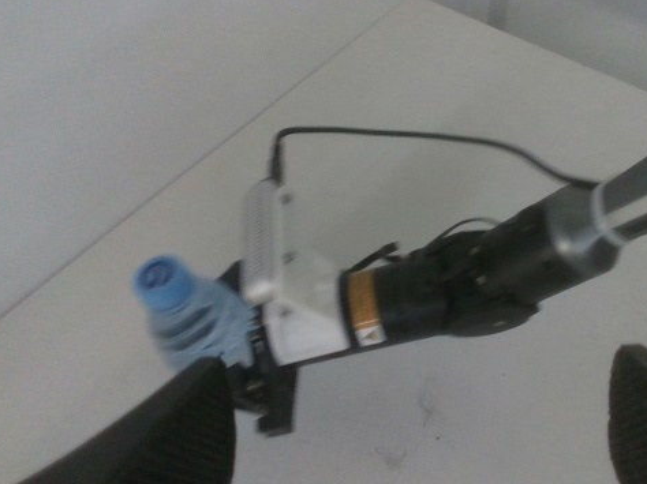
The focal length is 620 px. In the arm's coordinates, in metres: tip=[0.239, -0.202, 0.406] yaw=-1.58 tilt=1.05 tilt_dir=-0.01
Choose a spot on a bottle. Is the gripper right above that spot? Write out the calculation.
Bottle: at (187, 321)
Going straight down, the gripper lands: below the picture
Gap right in the picture: about -0.157 m
Gap up in the picture: about 0.176 m
Picture right, in the arm's axes = (cos(yaw), sin(yaw)) = (cos(-1.58), sin(-1.58)) = (-0.009, -1.000)
Picture up, in the arm's axes = (-sin(yaw), cos(yaw)) = (1.000, -0.009)
Move = gap right * picture right + gap up * picture up = -0.157 * (-0.009, -1.000) + 0.176 * (1.000, -0.009) = (0.177, 0.155) m
Target = tip + move = (0.239, -0.202) + (0.177, 0.155) = (0.416, -0.047) m
Length of the move = sqrt(0.177^2 + 0.155^2) = 0.235 m
Lined up (within 0.02 m)? 0.235 >= 0.02, so no
